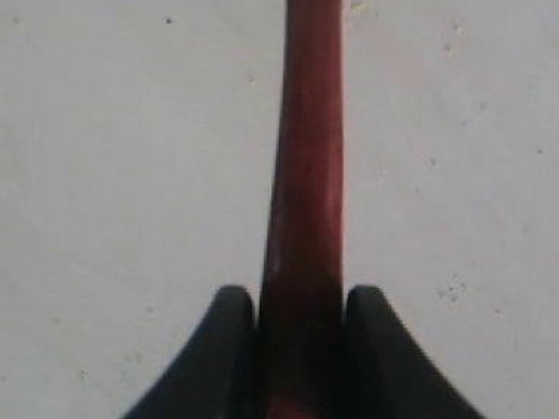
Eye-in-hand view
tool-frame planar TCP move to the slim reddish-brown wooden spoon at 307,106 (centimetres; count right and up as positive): (0, 4)
